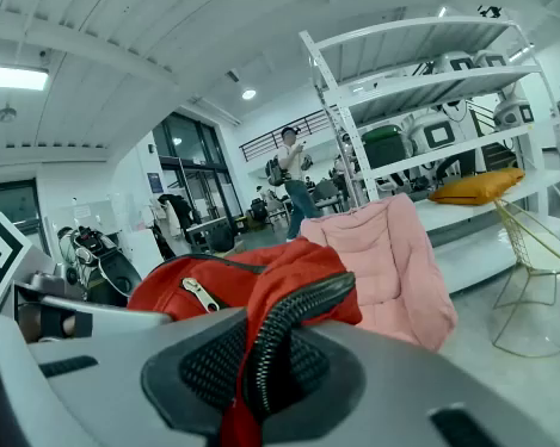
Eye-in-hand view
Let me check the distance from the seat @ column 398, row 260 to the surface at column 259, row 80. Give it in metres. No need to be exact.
6.34 m
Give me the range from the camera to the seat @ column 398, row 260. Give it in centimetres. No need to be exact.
79 cm
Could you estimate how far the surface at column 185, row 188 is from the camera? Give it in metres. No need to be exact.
4.23 m
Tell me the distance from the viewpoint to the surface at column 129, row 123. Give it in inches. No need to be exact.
70 in
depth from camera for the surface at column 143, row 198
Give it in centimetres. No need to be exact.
273 cm
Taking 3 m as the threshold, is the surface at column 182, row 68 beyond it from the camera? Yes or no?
No
